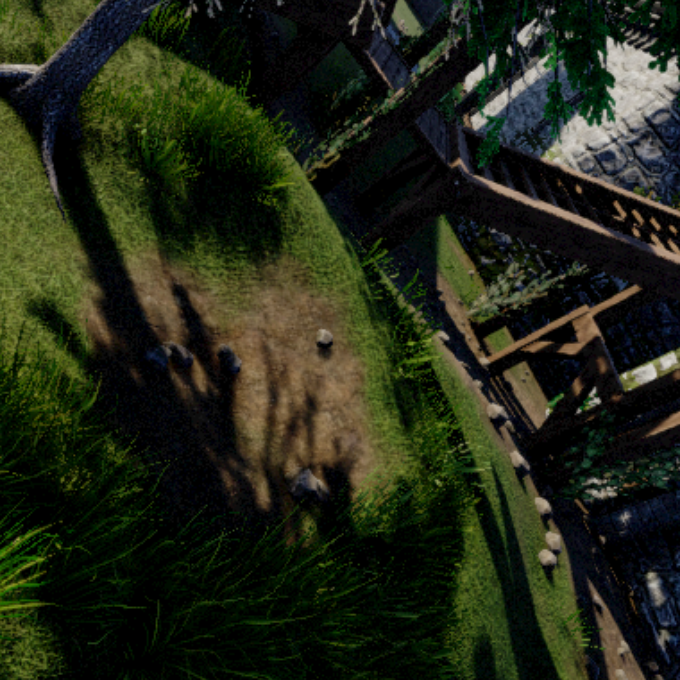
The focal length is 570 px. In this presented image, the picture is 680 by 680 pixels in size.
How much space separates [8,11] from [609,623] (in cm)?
1045

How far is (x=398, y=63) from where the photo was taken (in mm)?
10088

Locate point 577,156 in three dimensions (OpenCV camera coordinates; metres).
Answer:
(6.92, -5.30, 17.83)

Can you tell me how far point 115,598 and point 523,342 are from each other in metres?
12.0

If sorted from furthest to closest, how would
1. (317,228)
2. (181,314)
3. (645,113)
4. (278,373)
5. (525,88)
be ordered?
(525,88) → (645,113) → (317,228) → (278,373) → (181,314)

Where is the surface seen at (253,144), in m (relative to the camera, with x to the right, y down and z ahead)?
(-0.90, -1.96, 5.93)

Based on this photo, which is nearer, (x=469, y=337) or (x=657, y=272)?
(x=657, y=272)

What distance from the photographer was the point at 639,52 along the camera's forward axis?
67.4ft

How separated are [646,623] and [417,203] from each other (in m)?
8.59

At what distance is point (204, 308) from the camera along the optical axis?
5.25 metres

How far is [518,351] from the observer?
13.4m

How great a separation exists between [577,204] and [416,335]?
532 centimetres

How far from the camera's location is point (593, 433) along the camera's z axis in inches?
353

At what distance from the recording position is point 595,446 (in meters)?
9.02

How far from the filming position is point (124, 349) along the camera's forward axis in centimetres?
421

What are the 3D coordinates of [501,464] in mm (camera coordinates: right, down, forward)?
(2065, 1633, 7407)

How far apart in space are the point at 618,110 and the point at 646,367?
315 inches

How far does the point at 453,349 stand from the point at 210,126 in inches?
192

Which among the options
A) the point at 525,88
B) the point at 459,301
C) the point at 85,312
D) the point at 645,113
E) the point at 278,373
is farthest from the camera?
the point at 525,88

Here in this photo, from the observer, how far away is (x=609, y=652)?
26.4ft

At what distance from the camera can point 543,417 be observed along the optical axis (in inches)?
628

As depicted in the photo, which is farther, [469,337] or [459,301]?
[459,301]

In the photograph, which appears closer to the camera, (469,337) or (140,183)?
(140,183)
